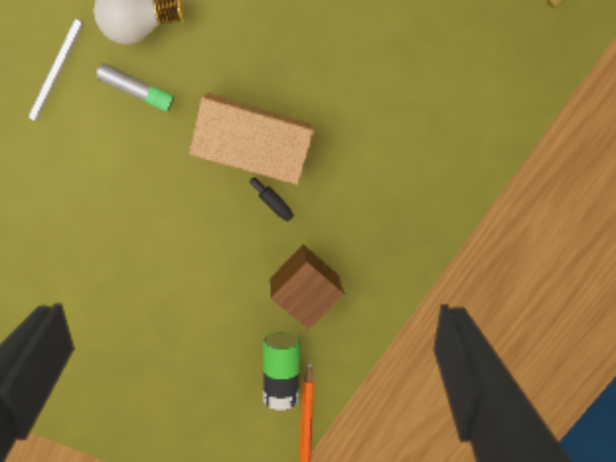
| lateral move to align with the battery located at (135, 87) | Left 0.091 m |
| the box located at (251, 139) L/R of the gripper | Left |
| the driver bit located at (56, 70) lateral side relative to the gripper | Left |
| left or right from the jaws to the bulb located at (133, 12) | Left |
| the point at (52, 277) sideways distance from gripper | Left 0.163 m |
